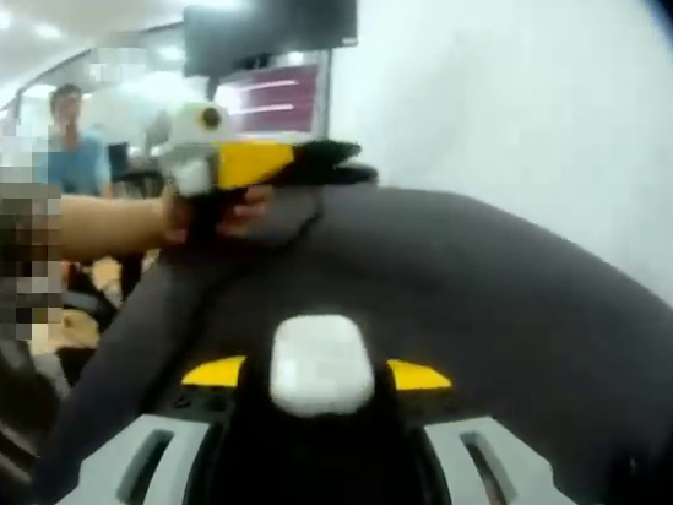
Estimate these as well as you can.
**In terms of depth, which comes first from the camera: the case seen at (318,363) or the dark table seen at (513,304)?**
the case

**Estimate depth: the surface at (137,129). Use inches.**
78.4 in

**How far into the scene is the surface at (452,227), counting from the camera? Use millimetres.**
379 mm

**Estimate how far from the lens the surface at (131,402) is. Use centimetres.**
7.9 cm

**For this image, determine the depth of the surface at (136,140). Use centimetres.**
203.3 cm

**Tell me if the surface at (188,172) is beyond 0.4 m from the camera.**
nope

